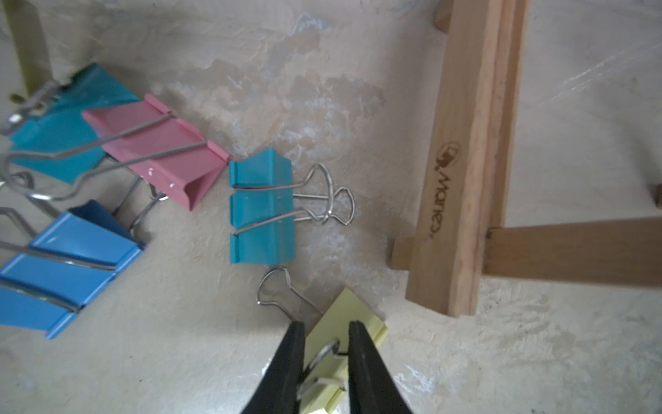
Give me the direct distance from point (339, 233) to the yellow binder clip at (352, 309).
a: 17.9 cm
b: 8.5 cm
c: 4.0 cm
c
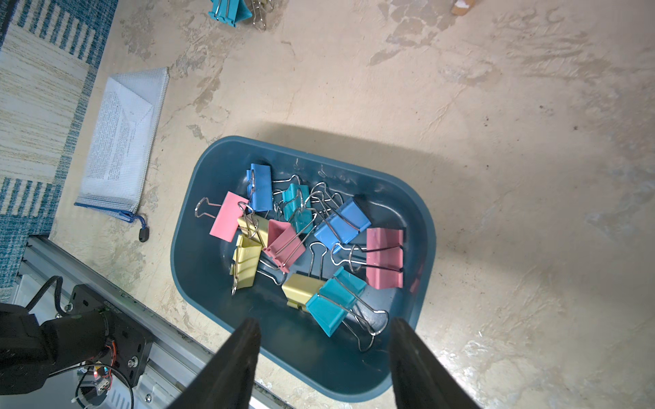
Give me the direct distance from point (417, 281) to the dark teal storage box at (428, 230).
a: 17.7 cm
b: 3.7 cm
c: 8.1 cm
b
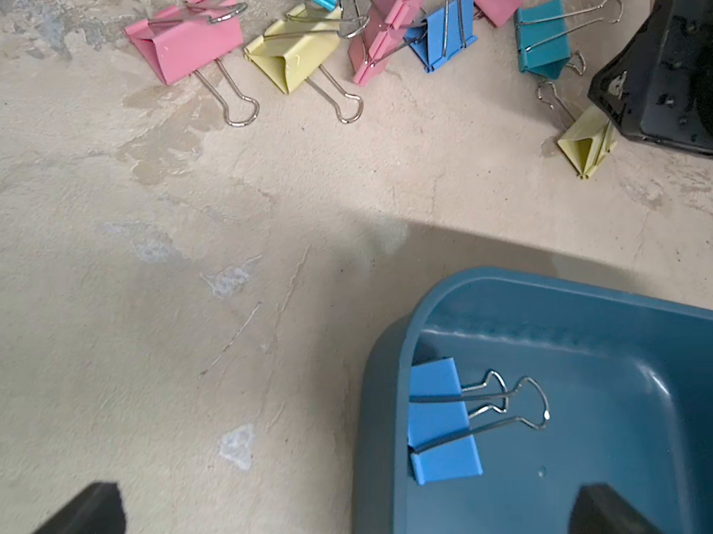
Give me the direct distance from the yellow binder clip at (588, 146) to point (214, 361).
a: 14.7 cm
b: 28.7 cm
b
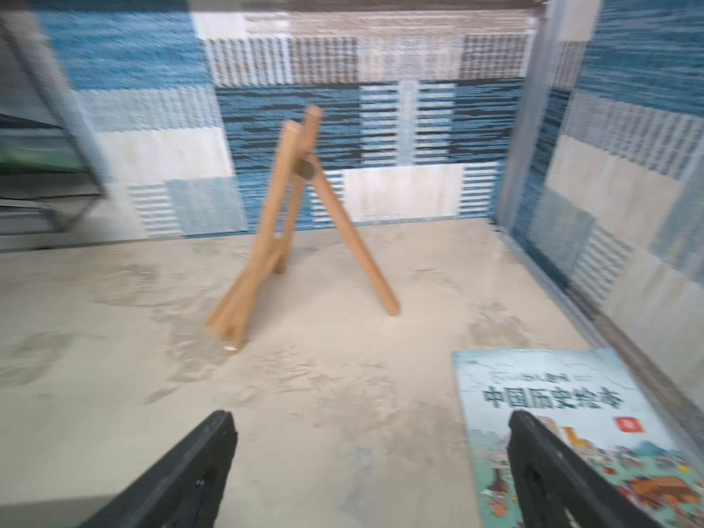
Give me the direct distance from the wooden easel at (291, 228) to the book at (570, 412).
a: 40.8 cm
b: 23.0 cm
a
